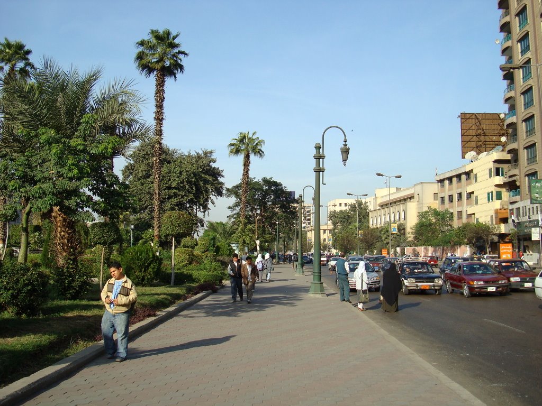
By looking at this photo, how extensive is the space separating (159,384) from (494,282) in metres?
16.6

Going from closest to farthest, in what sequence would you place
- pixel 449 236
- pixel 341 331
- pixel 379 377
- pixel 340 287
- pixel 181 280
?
pixel 379 377
pixel 341 331
pixel 340 287
pixel 181 280
pixel 449 236

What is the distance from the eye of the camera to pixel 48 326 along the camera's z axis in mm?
9375

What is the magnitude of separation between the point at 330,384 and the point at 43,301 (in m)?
6.81

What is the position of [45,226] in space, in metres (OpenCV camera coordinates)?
(-10.85, 1.13, 24.31)

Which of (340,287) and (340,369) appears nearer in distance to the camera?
(340,369)

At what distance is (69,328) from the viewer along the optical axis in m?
9.41

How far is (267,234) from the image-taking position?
64.9 meters

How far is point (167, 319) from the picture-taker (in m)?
13.3

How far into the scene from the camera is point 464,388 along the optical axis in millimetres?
6484

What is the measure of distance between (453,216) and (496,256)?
29965 mm

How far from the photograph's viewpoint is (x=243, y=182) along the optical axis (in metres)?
49.8

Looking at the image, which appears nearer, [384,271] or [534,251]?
[384,271]

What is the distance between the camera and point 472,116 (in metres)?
74.9

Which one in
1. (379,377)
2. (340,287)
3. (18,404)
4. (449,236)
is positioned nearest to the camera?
(18,404)

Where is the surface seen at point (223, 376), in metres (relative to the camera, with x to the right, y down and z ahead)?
(-0.68, 2.48, 7.21)

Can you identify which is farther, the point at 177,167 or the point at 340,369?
the point at 177,167

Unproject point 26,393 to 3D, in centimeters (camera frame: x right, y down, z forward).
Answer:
(-291, 226, 601)

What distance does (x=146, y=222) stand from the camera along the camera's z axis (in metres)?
51.4

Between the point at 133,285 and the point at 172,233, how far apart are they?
1470cm

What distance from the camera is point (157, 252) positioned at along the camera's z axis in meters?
24.6

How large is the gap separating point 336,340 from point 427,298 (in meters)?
11.1

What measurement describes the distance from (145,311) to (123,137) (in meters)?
5.64
